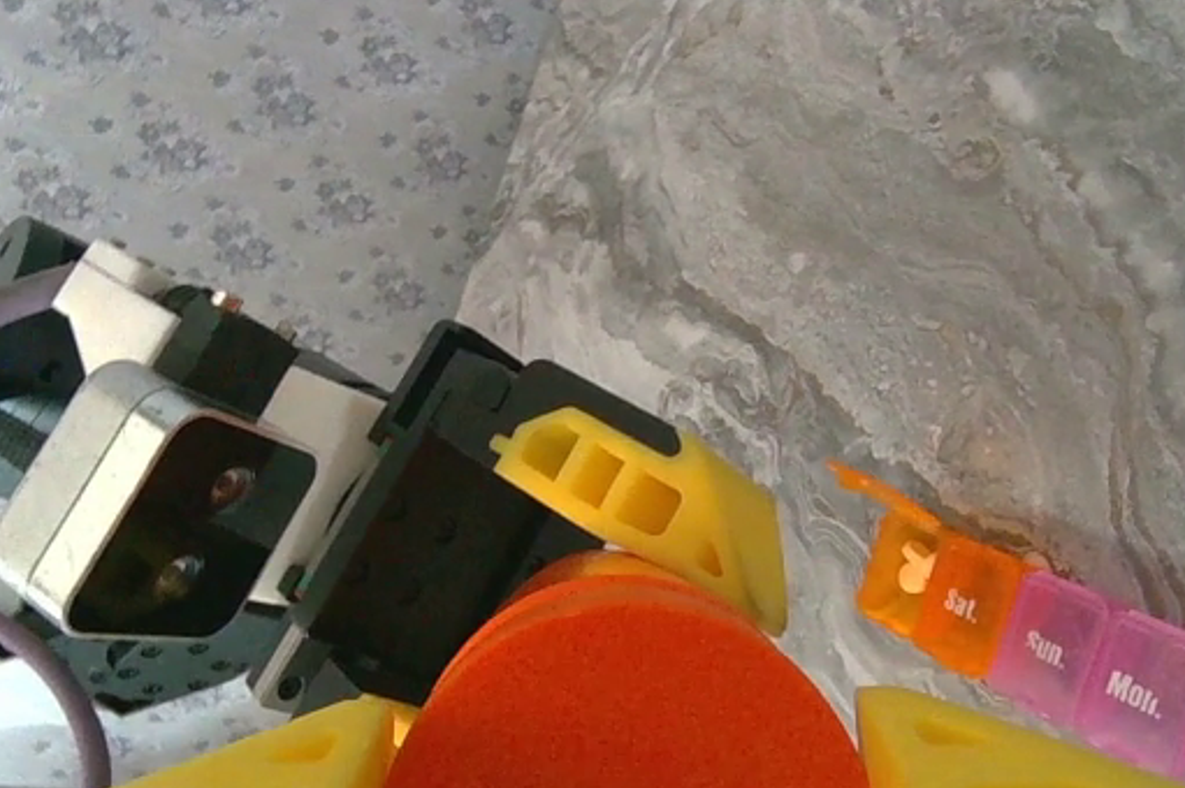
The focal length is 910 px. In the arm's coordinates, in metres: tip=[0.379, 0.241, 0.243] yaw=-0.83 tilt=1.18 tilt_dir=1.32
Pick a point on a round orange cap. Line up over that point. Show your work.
Round orange cap: pixel (627, 779)
Where the gripper would land: (620, 740)
Error right in the picture ≈ 0.009 m
Error up in the picture ≈ -0.004 m
Picture right, in the arm's axes = (cos(yaw), sin(yaw)) = (cos(-0.83), sin(-0.83)) = (0.675, -0.738)
Picture up, in the arm's axes = (-sin(yaw), cos(yaw)) = (0.738, 0.675)
Move = error right · picture right + error up · picture up = 0.009 · (0.675, -0.738) + (-0.004) · (0.738, 0.675) = (0.003, -0.009) m
Target = tip + move = (0.379, 0.241) + (0.003, -0.009) = (0.382, 0.232) m
Distance to move = √(0.003² + (-0.009)²) = 0.009 m
Lined up before moving (within 0.02 m)? 0.009 < 0.02, so yes
